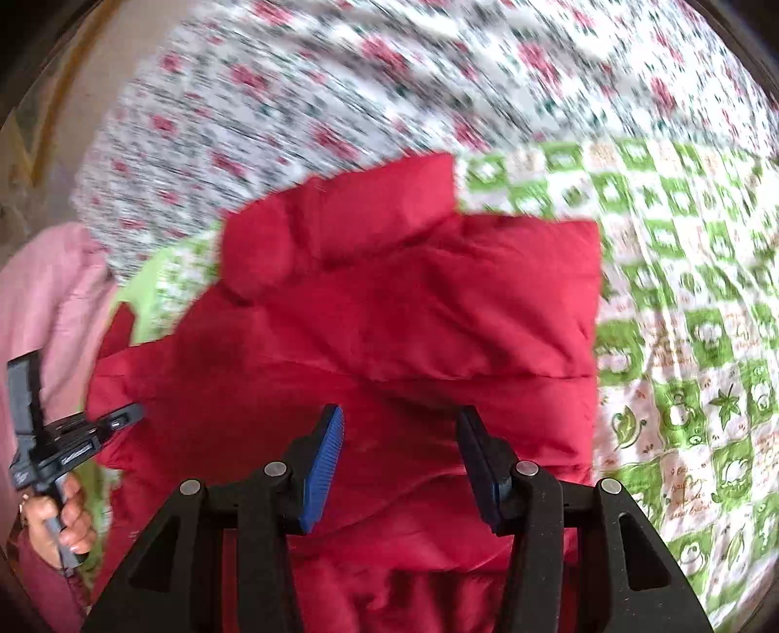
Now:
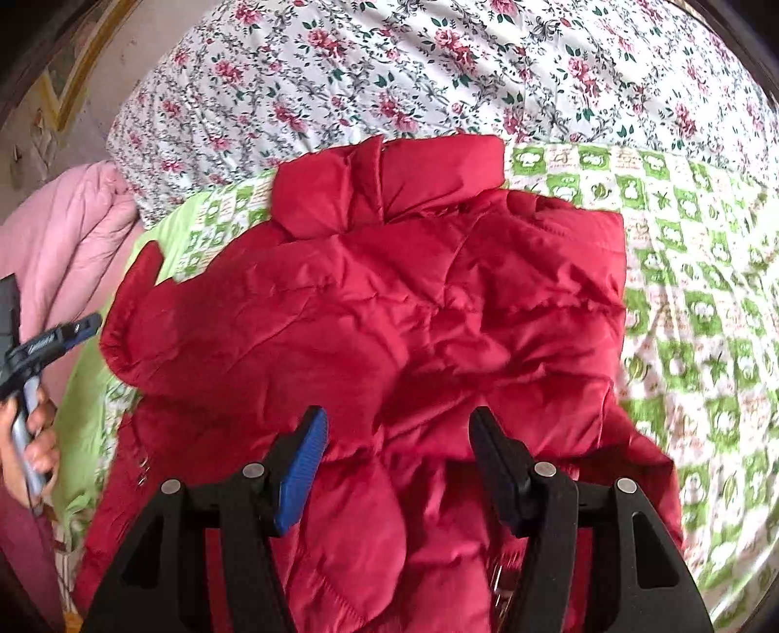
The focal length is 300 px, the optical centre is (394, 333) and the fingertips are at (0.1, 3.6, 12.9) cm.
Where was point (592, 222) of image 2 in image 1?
[551, 238]
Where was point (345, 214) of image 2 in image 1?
[288, 267]
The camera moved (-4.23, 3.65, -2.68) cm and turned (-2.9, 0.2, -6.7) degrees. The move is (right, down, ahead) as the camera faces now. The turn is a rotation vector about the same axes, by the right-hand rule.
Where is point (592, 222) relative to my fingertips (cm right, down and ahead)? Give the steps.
Same point in image 1: (551, 238)
Lens distortion: too large to triangulate
Depth by eye ≈ 16.1 cm
Right of the camera ≈ 13.4 cm
Down from the camera ≈ -7.5 cm
From the fingertips = (right, down, depth) - fingertips = (13.4, -7.5, 16.1) - (0.1, 3.6, 12.9) = (13.3, -11.1, 3.2) cm
Between the fingers? no
